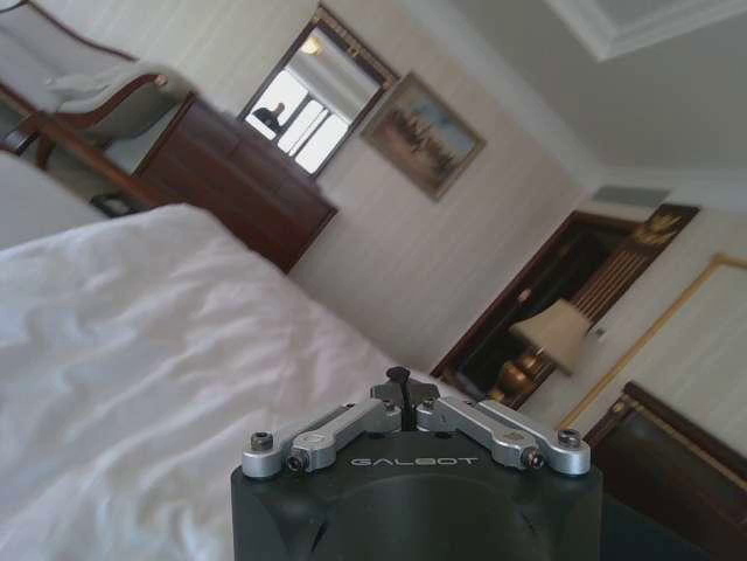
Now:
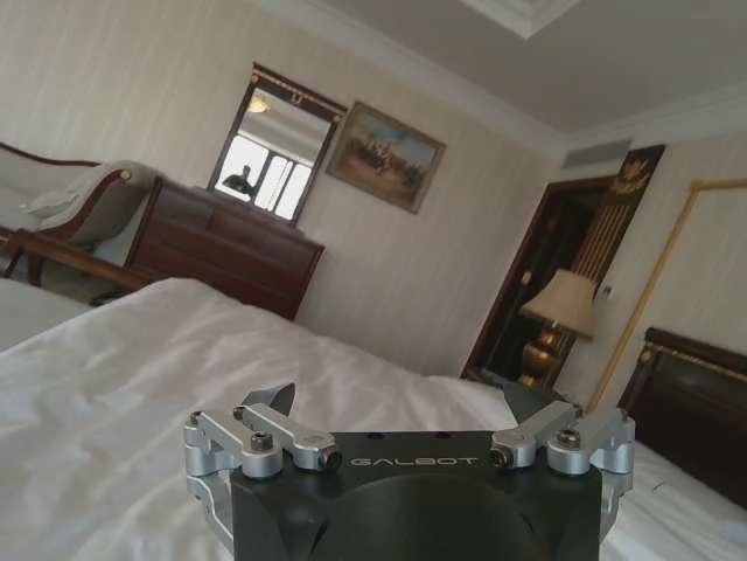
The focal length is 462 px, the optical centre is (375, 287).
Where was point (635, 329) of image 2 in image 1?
[615, 377]
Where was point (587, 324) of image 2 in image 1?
[571, 359]
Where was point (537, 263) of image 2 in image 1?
[537, 285]
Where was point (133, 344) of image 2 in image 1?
[135, 271]
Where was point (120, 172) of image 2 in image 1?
[156, 76]
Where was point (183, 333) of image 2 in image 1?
[185, 269]
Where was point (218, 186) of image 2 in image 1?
[248, 117]
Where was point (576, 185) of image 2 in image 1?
[600, 220]
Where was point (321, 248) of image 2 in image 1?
[335, 210]
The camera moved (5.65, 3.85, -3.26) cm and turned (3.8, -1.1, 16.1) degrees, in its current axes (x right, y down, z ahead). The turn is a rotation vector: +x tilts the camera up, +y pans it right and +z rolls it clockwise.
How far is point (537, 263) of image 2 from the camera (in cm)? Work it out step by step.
In image 1: (537, 285)
Lens distortion: small
Without the rotation = (537, 285) rotated by (-3.8, 1.1, -16.1) degrees = (544, 269)
Shift in x = 544 - 537 = 7 px, too small to triangulate
Estimated depth ≈ 377.9 cm
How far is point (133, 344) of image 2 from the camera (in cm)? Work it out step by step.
In image 1: (135, 271)
Lens distortion: small
Without the rotation = (135, 271) rotated by (-3.8, 1.1, -16.1) degrees = (154, 367)
Shift in y = 367 - 344 = 23 px
Pixels from centre = 367 - 287 = 80 px
Depth = (focal length * move down - pixels from centre * move ahead) / shift = (462 * 3.85 - 80 * (-3.26)) / 23 = (1778.7 - (-260.8)) / 23 = 2039.5 / 23 = 88.7 cm
